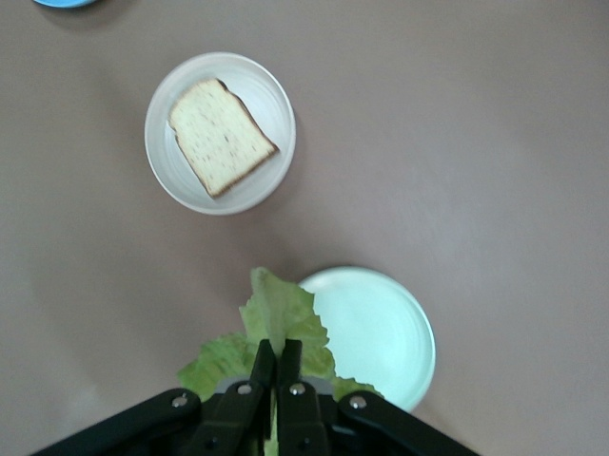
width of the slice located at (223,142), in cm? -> about 13.7 cm
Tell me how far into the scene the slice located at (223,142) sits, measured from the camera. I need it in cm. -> about 46.8 cm
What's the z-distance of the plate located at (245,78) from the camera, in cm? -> about 46.0 cm
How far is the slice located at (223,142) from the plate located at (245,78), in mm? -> about 85 mm
